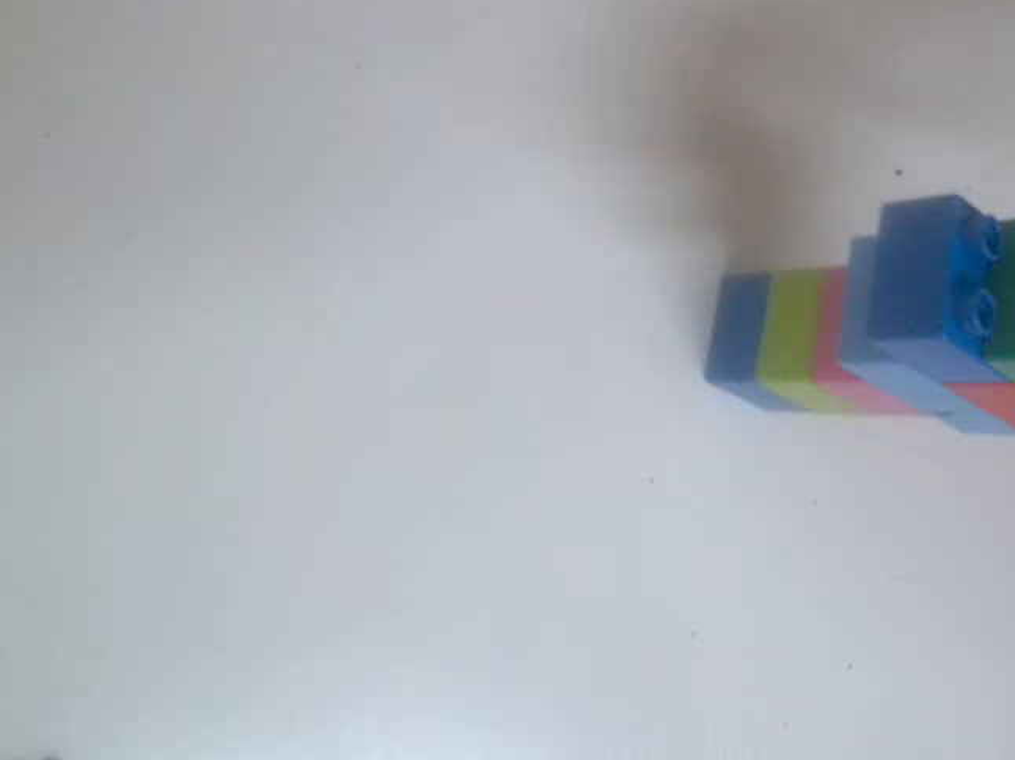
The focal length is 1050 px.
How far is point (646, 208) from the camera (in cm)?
29.9
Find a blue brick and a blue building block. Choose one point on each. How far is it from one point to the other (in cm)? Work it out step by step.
Blue brick: at (930, 242), depth ≈ 24.1 cm
Blue building block: at (742, 300), depth ≈ 30.9 cm
Offset in the image plane ≈ 3.7 cm
Depth offset = 30.9 - 24.1 = 6.8 cm
Straight-line distance = sqrt(offset in the image plane^2 + depth offset^2) = sqrt(3.7^2 + 6.8^2) = 7.7 cm
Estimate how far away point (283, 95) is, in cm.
22.9
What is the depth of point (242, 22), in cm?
22.5
